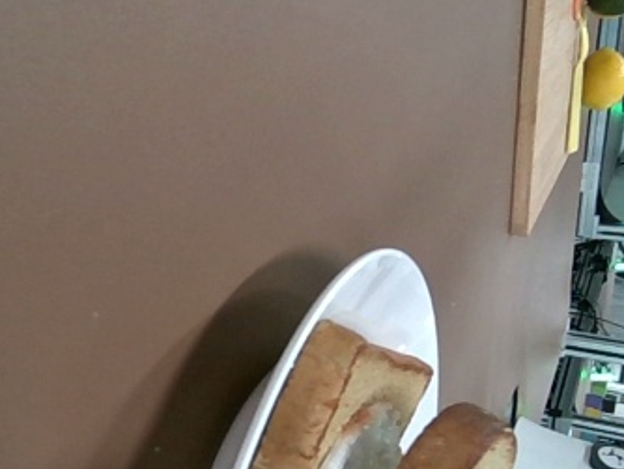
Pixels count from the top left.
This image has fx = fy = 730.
distance from camera to the point at (x=563, y=232): 1198 millimetres
the point at (x=126, y=316) z distance from camera: 176 millimetres
the point at (x=559, y=337) depth: 1368 millimetres
